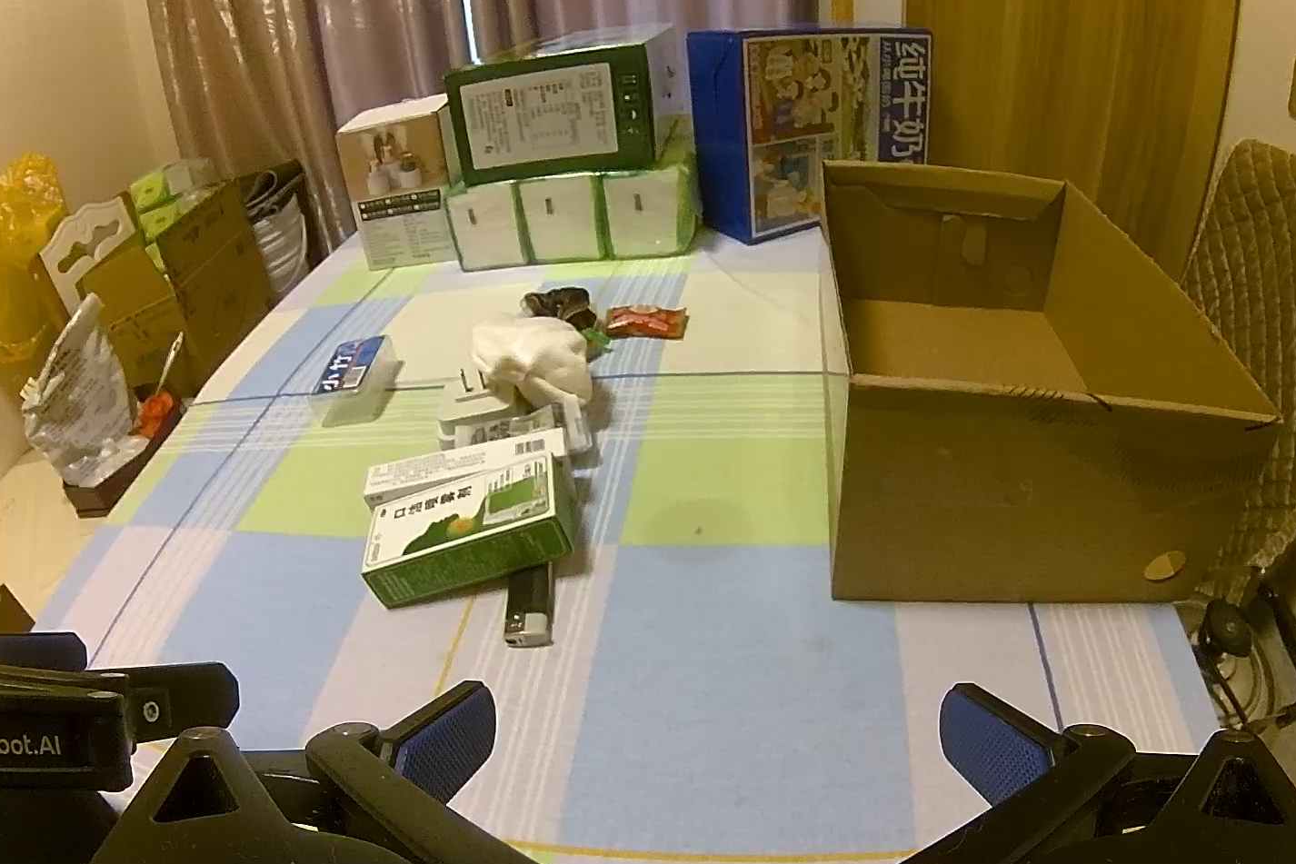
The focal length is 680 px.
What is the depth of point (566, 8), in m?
1.22
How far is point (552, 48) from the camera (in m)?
0.54
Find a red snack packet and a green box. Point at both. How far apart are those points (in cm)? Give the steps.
Red snack packet: pixel (626, 321), depth ≈ 53.6 cm
Green box: pixel (474, 530), depth ≈ 33.8 cm
Difference across the image ≈ 17.7 cm
Depth difference = 53.6 − 33.8 = 19.8 cm
Distance = √(difference across the image² + depth difference²) = √(17.7² + 19.8²) = 26.6 cm
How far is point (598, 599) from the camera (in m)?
0.35
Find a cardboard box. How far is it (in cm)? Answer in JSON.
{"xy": [1040, 423], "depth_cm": 25.3}
